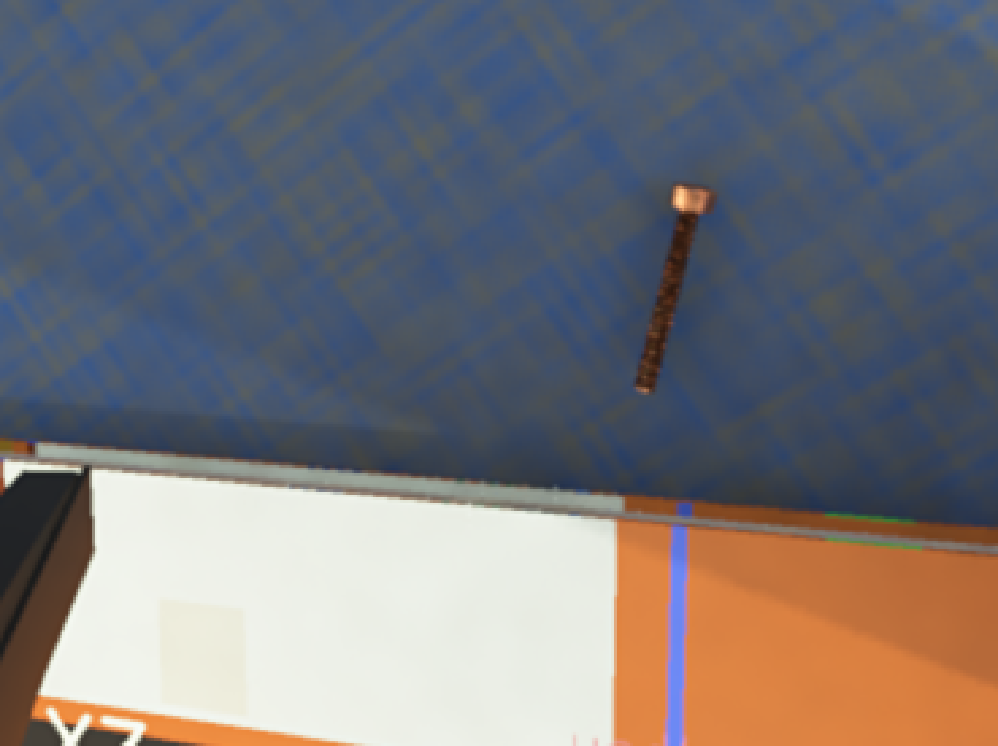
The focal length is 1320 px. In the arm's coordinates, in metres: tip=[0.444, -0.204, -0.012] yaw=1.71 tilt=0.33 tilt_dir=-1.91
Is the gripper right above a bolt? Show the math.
Bolt: pixel (672, 277)
Where the gripper would land: (665, 322)
Gap right in the image ≈ 0.001 m
Gap up in the image ≈ 0.006 m
Image right, in the arm's axes = (cos(yaw), sin(yaw)) = (cos(1.71), sin(1.71)) = (-0.139, 0.990)
Image up, in the arm's axes = (-sin(yaw), cos(yaw)) = (-0.990, -0.139)
Move = gap right × image right + gap up × image up = 0.001 × (-0.139, 0.990) + 0.006 × (-0.990, -0.139) = (-0.006, 0.000) m
New position = tip + move = (0.444, -0.204) + (-0.006, 0.000) = (0.438, -0.204) m
Length of the move = √((-0.006)² + 0.000²) = 0.006 m
Lined up (within 0.02 m)? 0.006 < 0.02, so yes
